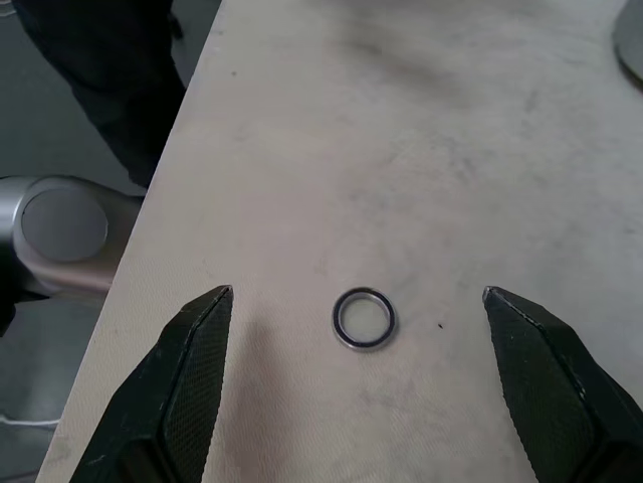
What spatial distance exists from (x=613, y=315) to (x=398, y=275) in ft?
0.217

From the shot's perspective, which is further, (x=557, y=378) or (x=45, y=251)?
(x=45, y=251)

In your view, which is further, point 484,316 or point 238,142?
point 238,142

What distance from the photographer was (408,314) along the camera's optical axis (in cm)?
12.3

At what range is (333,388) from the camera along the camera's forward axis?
0.371 feet

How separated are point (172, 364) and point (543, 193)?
14.0 cm

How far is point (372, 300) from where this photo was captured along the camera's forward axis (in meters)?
0.127

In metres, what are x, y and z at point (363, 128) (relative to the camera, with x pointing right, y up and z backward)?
(0.019, 0.046, -0.167)

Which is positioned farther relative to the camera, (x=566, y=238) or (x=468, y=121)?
(x=468, y=121)

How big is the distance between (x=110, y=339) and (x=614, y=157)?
194 mm

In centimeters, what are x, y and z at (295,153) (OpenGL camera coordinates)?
(-0.9, 3.4, -16.0)

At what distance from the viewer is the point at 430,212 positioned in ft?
0.472

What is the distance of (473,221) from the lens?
0.141 m

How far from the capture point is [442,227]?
0.460ft

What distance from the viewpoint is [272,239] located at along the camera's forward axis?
0.139m

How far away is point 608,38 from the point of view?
0.628 feet

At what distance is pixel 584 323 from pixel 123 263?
0.492 ft

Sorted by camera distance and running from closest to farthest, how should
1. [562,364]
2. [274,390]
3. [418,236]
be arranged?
[562,364] → [274,390] → [418,236]

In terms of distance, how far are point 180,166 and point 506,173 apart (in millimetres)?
128

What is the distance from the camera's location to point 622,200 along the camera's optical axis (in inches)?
5.67

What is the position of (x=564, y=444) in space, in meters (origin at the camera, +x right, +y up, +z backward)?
(0.044, -0.037, -0.070)

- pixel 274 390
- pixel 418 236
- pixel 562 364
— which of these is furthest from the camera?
pixel 418 236

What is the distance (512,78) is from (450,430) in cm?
15.4
